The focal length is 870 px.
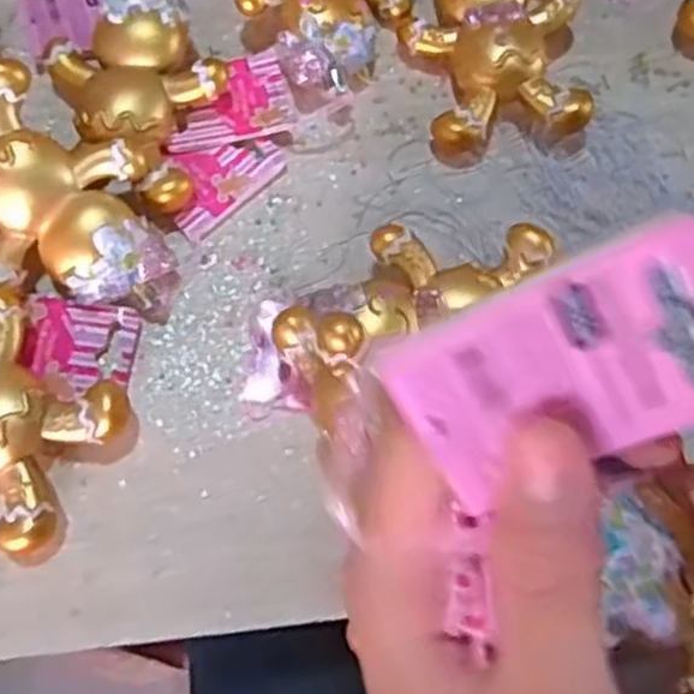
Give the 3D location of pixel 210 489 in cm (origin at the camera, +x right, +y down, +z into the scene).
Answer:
(-5.6, 5.6, 36.0)

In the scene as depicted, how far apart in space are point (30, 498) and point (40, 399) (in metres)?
0.04

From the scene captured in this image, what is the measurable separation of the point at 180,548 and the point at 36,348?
4.03 inches

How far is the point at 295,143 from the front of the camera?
400 millimetres

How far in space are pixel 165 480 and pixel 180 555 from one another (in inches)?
1.17

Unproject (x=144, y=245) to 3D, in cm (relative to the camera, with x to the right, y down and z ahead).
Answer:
(-8.5, -4.3, 35.5)

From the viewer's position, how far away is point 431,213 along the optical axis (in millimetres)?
398

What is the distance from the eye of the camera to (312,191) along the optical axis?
1.295 ft

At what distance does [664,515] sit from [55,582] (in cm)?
24.6

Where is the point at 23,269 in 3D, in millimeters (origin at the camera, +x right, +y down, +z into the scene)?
(-136, -34, 357)

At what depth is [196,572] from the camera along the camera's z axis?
1.157 ft

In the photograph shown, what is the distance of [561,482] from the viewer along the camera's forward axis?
0.530 ft

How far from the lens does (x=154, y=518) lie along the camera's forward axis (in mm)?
355

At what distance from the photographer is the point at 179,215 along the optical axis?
1.248 ft

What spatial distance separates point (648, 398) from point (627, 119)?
0.962 ft

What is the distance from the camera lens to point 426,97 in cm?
41.2

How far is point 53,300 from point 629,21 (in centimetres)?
31.4

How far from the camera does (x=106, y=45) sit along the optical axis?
1.255 ft
